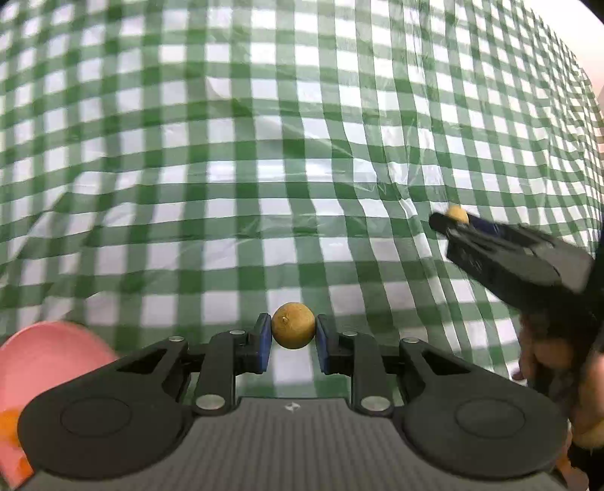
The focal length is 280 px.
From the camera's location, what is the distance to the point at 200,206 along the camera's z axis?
0.304 meters

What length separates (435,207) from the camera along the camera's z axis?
348mm

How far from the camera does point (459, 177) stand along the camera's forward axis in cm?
36.1

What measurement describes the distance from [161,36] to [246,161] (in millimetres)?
220

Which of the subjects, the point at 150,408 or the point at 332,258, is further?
the point at 332,258

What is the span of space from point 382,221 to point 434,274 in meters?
0.092

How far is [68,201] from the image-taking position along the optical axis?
0.262 m

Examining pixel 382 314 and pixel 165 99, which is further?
pixel 165 99

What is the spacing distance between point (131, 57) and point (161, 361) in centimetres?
38.3

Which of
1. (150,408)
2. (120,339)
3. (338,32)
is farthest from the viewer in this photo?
(338,32)

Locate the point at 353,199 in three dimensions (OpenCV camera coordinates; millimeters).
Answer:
(74, -66, 342)

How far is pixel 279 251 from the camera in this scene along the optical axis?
29.0cm

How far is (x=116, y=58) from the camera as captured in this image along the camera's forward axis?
24.9 cm

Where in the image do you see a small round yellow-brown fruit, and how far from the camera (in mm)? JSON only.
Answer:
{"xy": [293, 331], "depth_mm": 123}

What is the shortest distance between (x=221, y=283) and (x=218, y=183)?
0.129 metres

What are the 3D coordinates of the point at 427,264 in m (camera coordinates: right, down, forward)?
(0.160, 0.015, 0.311)

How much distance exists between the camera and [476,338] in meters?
0.257

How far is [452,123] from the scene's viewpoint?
1.207 ft

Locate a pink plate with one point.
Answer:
(49, 347)

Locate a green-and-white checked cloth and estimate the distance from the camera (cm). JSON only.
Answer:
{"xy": [264, 150], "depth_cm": 33.8}
